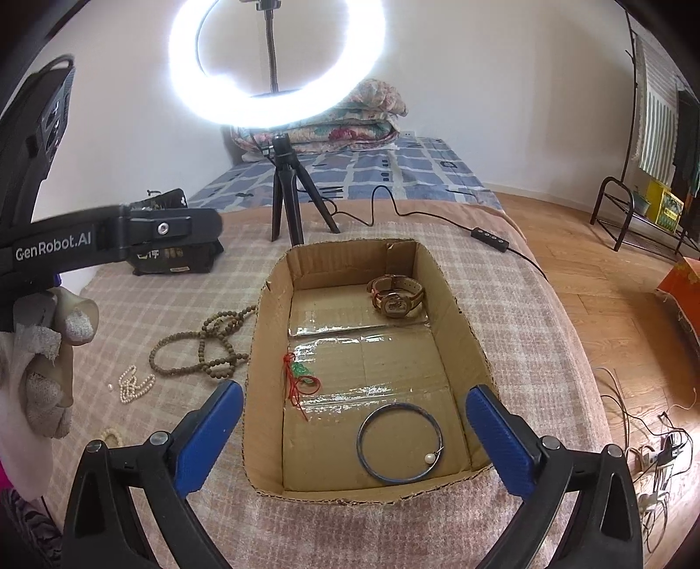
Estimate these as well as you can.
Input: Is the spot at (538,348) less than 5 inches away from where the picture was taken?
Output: No
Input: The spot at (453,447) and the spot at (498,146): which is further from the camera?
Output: spot at (498,146)
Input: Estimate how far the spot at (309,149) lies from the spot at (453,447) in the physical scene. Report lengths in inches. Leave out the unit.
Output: 45.9
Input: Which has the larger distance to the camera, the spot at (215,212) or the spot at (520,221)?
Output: spot at (520,221)
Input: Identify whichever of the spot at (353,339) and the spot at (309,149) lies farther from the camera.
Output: spot at (309,149)
